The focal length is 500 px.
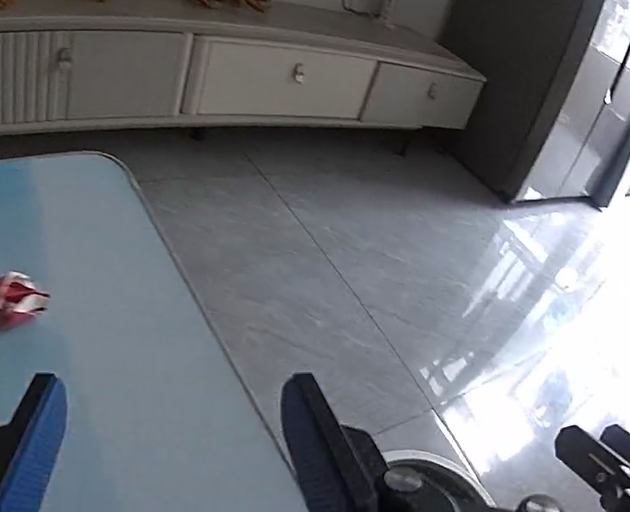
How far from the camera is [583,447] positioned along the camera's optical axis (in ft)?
0.69

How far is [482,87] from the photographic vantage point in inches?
72.11

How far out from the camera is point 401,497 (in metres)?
0.08

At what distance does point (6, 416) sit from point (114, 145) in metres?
1.18

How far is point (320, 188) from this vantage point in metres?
1.44

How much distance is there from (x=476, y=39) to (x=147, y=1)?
1.31 metres

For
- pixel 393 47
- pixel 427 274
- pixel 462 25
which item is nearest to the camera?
pixel 427 274

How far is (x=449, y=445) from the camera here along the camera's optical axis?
923mm

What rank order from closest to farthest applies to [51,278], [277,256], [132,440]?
[132,440] → [51,278] → [277,256]

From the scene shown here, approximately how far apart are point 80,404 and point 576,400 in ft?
4.24

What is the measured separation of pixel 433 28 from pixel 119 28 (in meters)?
1.40

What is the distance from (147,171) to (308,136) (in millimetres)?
638

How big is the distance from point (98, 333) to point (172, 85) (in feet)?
3.28

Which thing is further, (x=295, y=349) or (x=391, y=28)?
(x=391, y=28)

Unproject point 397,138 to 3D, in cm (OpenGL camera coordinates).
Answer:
(33.8, 45.4, -193.6)

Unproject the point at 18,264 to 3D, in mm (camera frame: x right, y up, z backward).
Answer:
(-201, -6, -299)

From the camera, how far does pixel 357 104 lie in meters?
1.52

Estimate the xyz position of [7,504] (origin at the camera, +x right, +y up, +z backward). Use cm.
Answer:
(-4.8, -4.2, -6.4)

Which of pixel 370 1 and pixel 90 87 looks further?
pixel 370 1

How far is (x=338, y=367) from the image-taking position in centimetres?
97.0

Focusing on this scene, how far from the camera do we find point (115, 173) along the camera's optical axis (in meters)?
0.41

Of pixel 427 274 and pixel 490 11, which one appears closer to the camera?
pixel 427 274

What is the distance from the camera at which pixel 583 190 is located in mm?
2226
